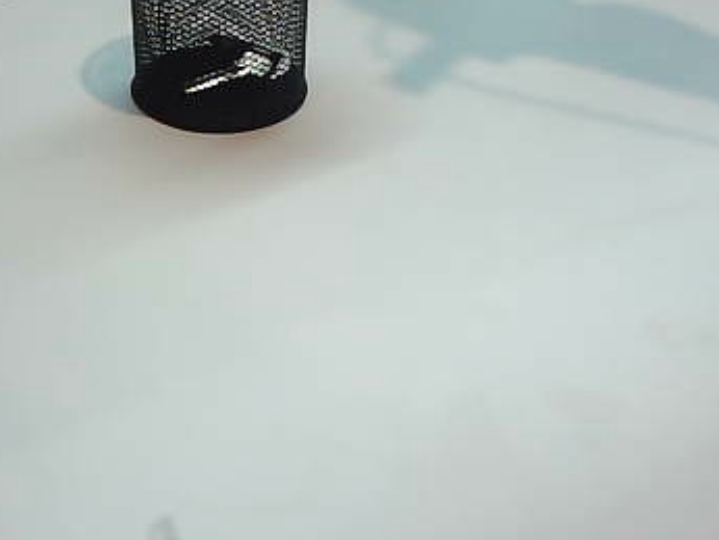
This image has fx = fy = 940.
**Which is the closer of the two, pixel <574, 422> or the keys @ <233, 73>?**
pixel <574, 422>

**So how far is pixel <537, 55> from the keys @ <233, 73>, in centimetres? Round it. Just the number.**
17

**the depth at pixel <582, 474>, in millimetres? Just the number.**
277

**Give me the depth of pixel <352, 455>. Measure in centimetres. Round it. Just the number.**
27

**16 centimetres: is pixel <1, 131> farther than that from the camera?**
Yep.

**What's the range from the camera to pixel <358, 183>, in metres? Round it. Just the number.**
0.38

